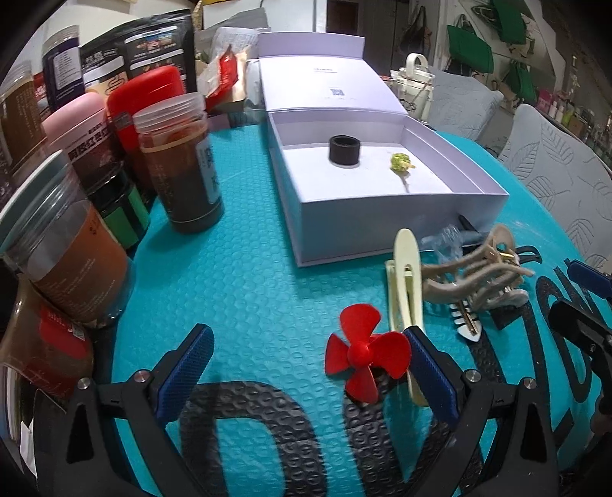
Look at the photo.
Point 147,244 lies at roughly 19.1 cm from the camera.
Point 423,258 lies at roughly 18.3 cm from the camera.
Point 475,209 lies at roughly 17.0 cm from the camera.
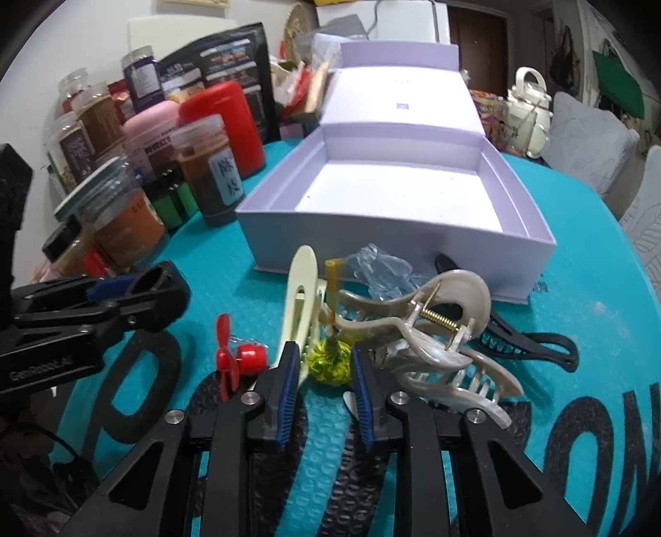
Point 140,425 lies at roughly 12.2 cm from the camera.
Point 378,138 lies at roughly 29.1 cm from the camera.
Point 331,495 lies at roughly 9.4 cm from the camera.
